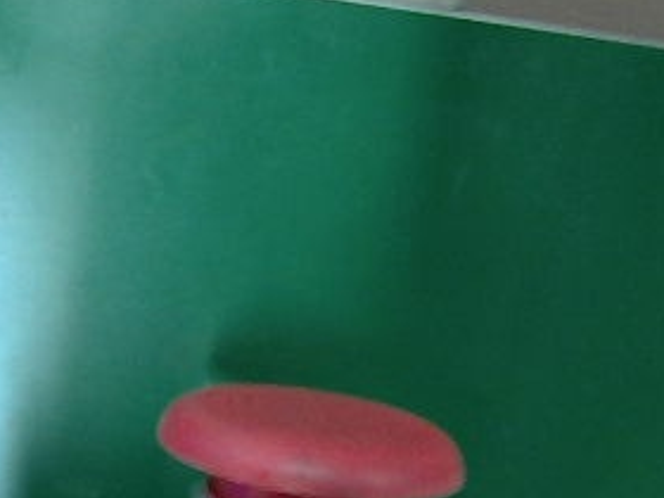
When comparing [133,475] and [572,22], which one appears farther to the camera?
[572,22]

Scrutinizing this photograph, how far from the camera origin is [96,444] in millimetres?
164

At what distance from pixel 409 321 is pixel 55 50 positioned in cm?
6.7

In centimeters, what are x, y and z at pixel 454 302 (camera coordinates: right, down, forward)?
(1.8, 0.8, 17.0)

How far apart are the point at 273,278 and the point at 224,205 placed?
13 mm

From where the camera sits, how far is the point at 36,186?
16.0 centimetres

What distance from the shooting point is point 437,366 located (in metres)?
0.170

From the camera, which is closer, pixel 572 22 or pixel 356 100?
pixel 356 100

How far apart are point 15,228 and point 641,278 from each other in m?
0.095

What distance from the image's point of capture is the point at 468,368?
0.171 m

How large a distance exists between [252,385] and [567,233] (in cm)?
5.3

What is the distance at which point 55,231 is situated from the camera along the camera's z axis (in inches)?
6.35

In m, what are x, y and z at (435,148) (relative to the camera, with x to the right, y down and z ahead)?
(0.015, -0.015, 0.168)

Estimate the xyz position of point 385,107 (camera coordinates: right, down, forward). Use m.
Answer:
(0.008, -0.021, 0.166)

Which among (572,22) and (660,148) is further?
(572,22)

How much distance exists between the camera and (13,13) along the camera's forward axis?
0.158 m

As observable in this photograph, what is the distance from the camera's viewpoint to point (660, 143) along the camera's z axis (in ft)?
0.563

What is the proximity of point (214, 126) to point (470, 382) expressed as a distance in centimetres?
5.5

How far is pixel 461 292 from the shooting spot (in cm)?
17.0

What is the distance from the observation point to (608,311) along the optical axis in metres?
0.173
